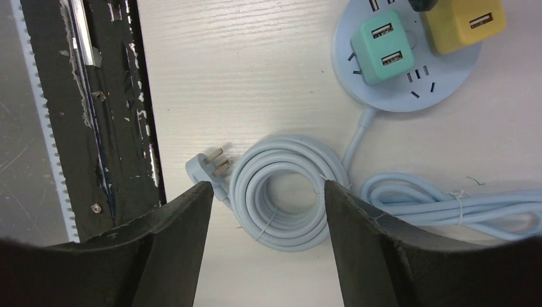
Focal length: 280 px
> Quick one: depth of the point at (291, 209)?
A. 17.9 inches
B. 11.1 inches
B.
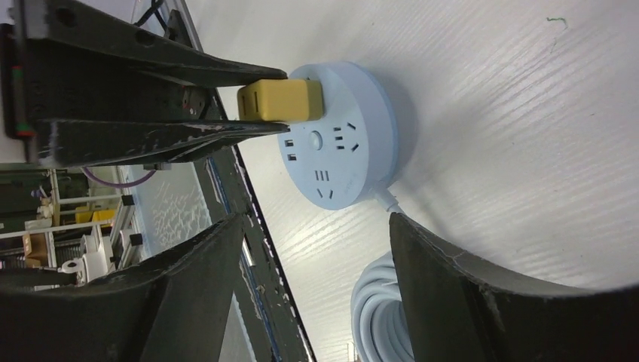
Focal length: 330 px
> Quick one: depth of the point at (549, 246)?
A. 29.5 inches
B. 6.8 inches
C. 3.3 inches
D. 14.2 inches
B.
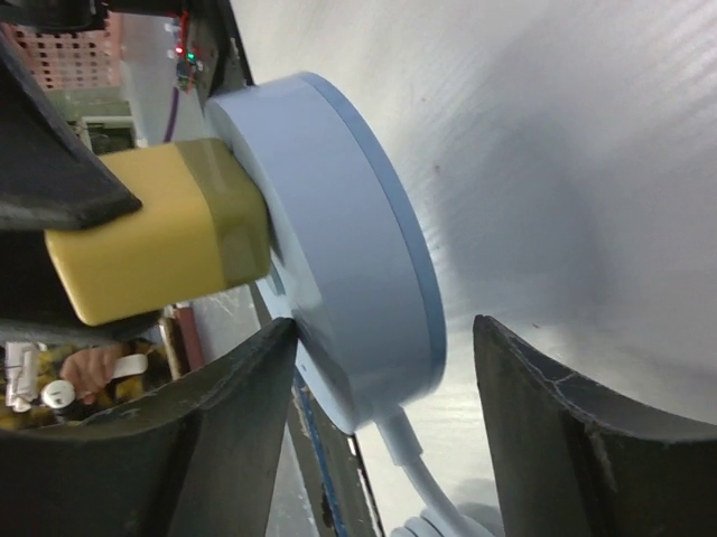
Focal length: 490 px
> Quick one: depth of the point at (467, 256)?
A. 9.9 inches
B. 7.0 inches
B.
